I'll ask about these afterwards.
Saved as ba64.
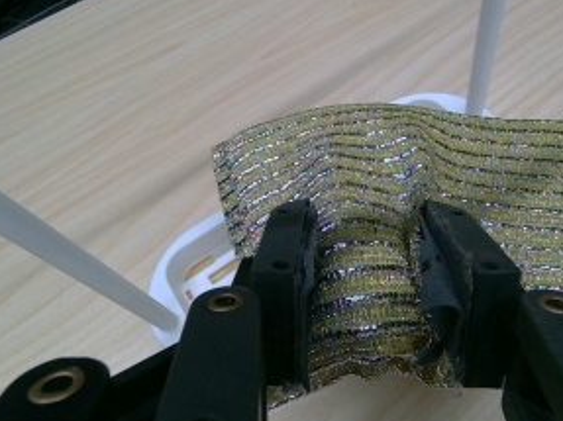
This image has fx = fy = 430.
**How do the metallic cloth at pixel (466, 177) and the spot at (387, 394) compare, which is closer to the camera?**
the metallic cloth at pixel (466, 177)

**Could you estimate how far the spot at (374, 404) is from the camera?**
15.7 cm

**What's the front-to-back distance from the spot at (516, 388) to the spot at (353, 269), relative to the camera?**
2.3 cm

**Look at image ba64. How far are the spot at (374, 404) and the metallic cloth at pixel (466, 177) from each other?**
9.6 cm

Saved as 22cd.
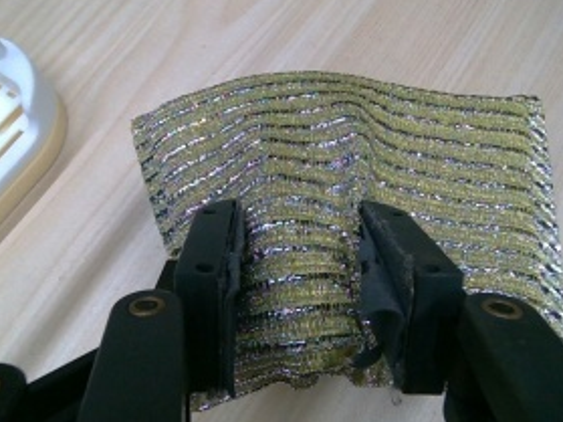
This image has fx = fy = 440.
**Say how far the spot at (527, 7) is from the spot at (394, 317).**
19.6 cm

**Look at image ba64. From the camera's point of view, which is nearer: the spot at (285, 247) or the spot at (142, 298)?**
the spot at (285, 247)

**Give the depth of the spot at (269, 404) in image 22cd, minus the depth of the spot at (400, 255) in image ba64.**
5.8 cm

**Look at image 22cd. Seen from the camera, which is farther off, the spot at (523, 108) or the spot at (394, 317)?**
the spot at (523, 108)

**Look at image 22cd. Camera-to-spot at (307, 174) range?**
11.7 cm

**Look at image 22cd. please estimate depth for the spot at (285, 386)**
15.2 cm

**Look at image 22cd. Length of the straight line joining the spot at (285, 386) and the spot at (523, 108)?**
11.9 cm

